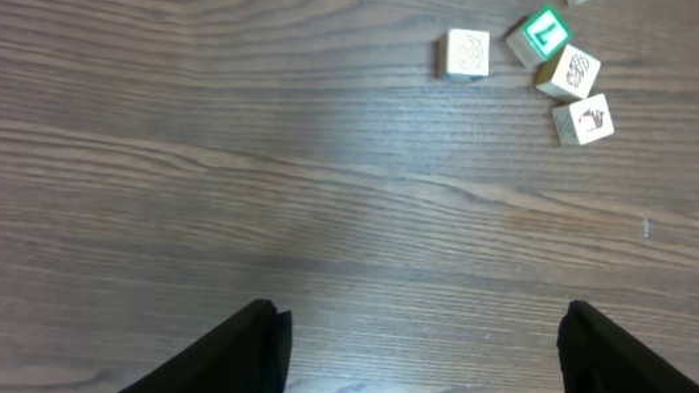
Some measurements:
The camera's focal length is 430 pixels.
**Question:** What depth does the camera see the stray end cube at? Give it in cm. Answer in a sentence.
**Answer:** The distance between the camera and the stray end cube comes out to 31.4 centimeters.

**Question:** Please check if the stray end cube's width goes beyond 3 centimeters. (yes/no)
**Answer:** Yes.

